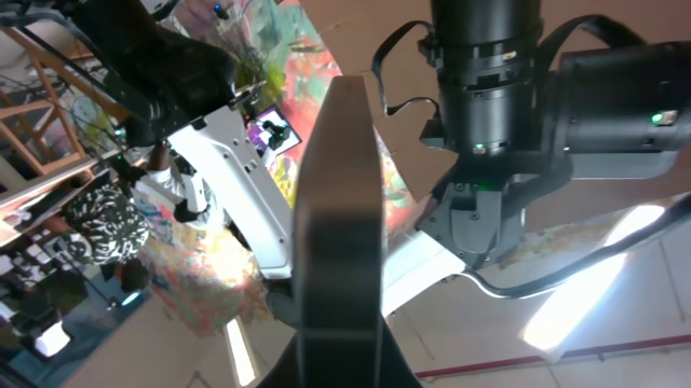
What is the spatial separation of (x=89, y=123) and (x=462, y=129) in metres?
2.184

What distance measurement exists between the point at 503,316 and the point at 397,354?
273.0 cm

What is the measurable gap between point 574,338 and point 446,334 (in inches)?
33.26

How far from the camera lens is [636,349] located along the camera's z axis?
7.005 feet

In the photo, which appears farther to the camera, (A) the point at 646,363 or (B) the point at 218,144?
(A) the point at 646,363

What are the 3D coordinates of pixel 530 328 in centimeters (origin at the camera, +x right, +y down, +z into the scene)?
(114.8, 82.8, 215.9)

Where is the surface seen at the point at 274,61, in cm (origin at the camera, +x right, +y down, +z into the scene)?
(-47.1, -88.4, 231.1)

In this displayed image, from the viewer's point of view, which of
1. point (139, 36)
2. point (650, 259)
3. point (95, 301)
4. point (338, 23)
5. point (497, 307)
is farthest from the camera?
point (95, 301)

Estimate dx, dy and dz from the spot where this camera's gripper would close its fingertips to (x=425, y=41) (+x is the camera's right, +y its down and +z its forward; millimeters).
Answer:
(46, -121, 103)

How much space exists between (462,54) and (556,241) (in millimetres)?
2594

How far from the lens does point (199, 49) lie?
34.2cm

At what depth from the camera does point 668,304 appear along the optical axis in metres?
2.006

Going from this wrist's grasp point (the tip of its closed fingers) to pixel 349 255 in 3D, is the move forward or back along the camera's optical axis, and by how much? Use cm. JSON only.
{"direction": "back", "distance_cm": 4.2}

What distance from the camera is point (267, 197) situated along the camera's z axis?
0.372 meters

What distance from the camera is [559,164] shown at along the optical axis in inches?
8.15

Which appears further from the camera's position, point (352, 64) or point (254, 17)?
point (254, 17)

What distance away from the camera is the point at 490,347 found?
8.392 feet

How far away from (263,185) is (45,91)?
1968 millimetres

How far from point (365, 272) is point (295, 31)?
239.3 cm

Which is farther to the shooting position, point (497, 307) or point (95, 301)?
point (95, 301)

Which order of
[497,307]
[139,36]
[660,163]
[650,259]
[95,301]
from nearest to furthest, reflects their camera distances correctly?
[660,163] < [139,36] < [650,259] < [497,307] < [95,301]

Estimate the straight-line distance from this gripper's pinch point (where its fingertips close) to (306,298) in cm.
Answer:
4.3

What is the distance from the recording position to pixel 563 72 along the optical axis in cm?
18.8

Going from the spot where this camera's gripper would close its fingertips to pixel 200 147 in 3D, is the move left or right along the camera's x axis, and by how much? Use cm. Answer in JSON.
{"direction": "left", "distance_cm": 13.9}

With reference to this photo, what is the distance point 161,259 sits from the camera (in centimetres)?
310.1

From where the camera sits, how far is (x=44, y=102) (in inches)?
66.73

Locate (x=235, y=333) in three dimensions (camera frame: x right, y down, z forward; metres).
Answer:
(-0.878, 1.104, 2.779)
